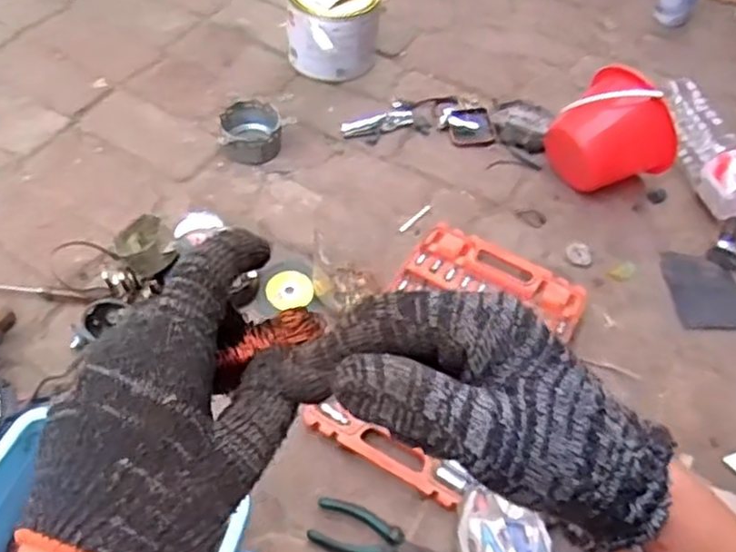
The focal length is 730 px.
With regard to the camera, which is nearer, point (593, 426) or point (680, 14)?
point (593, 426)

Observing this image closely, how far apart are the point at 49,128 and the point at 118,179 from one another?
173 millimetres

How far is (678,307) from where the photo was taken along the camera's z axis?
109.3cm

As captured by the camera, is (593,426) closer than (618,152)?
Yes

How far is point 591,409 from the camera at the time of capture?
269 millimetres

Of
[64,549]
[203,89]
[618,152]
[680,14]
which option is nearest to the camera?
[64,549]

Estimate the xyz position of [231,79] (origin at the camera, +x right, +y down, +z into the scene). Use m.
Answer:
(-0.251, -0.359, 1.328)

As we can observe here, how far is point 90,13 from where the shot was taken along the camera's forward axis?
1.393 metres

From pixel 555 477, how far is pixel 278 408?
0.105 metres

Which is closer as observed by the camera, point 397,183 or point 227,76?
point 397,183

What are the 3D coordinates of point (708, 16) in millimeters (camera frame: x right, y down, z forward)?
(672, -514, 1521)

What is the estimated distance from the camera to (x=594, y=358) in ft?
3.393

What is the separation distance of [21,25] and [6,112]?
25.3cm

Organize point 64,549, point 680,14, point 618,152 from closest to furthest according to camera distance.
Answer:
1. point 64,549
2. point 618,152
3. point 680,14

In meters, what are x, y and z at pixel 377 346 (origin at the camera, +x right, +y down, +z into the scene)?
(0.003, 0.027, 0.279)

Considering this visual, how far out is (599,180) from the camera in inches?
44.94

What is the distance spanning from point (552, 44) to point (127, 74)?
0.798 m

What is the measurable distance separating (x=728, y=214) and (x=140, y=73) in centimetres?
103.5

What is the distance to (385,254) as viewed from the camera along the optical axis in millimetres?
1066

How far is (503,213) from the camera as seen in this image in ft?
3.805

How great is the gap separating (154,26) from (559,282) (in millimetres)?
894

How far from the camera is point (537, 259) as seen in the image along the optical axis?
1.126m

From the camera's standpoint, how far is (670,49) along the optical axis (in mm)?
1468
